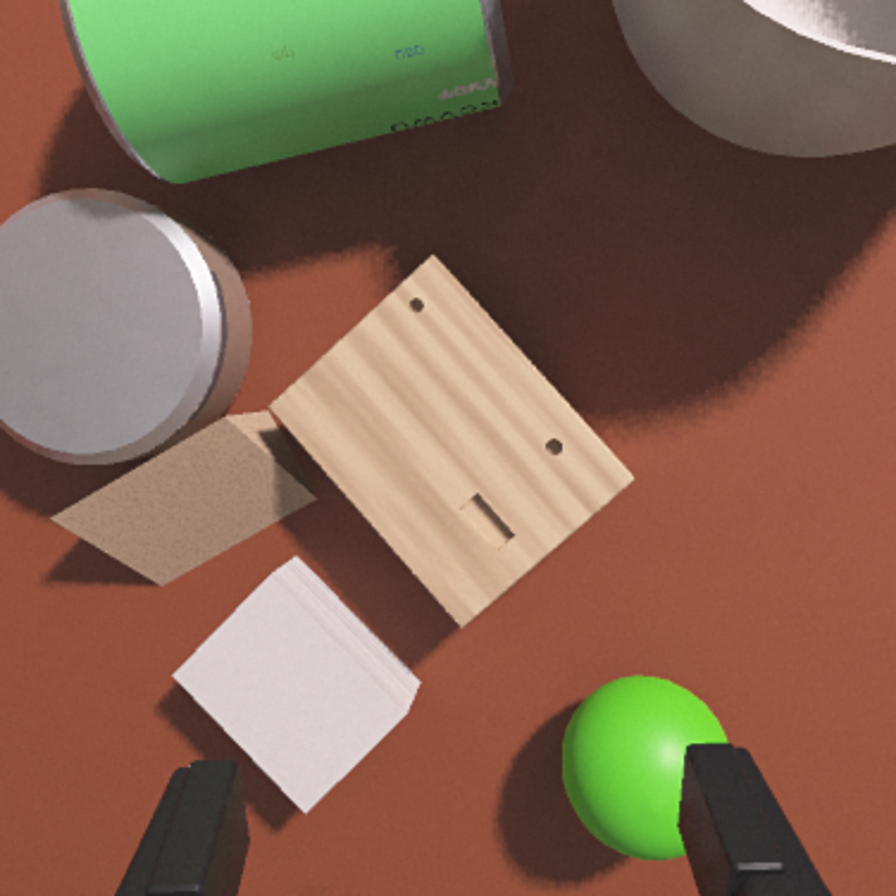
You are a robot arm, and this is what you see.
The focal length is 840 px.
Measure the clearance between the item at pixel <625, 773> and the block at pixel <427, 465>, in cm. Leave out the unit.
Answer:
4
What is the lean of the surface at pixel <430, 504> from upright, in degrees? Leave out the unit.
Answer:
90
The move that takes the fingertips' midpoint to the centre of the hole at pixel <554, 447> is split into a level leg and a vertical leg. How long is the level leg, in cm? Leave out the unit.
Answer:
4
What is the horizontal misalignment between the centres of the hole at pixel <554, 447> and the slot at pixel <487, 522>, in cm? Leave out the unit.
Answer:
3
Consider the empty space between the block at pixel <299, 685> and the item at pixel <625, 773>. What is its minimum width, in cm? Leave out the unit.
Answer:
5
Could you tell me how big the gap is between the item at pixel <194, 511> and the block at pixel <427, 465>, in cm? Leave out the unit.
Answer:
1
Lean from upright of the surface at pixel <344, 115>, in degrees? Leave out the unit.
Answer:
17
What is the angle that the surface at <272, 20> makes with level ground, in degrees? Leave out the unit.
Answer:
26
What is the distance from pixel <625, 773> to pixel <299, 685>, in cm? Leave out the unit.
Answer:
10
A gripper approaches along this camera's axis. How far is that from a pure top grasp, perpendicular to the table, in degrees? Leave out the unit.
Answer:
9
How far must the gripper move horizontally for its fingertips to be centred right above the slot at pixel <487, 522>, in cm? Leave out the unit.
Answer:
2
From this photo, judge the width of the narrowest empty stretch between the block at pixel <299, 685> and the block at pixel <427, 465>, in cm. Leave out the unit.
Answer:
3
